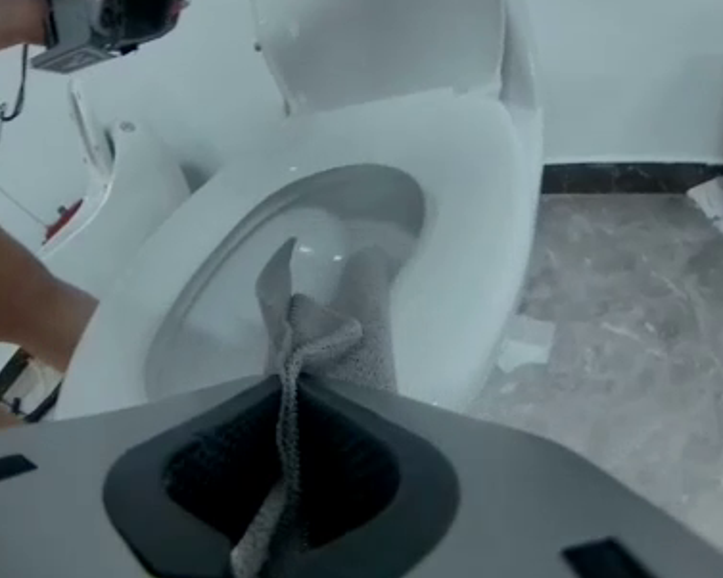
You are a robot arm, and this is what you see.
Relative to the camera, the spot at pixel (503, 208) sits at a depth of 16.5 centimeters.
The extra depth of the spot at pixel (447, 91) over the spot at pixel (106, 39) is 14.8 centimeters.
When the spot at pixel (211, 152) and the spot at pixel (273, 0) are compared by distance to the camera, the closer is the spot at pixel (273, 0).
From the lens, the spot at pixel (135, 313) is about 20.9 centimeters away.
